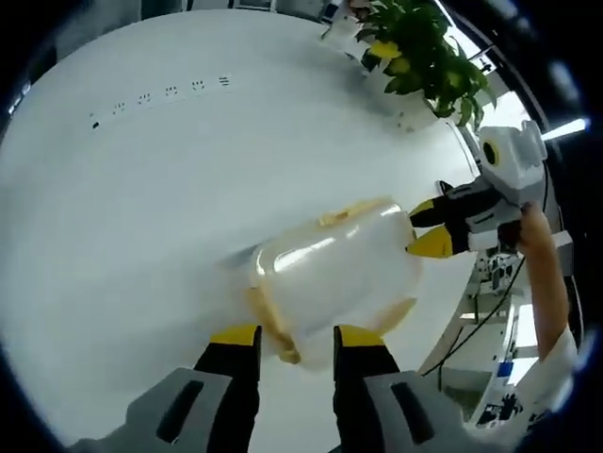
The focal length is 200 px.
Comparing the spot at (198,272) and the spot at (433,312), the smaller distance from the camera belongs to the spot at (198,272).
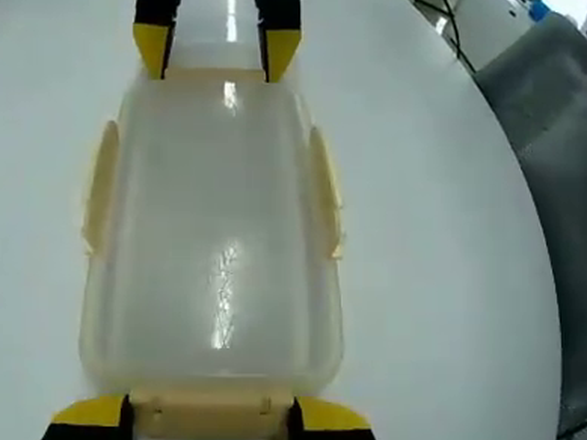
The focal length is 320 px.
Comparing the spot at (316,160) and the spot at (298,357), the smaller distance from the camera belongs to the spot at (298,357).
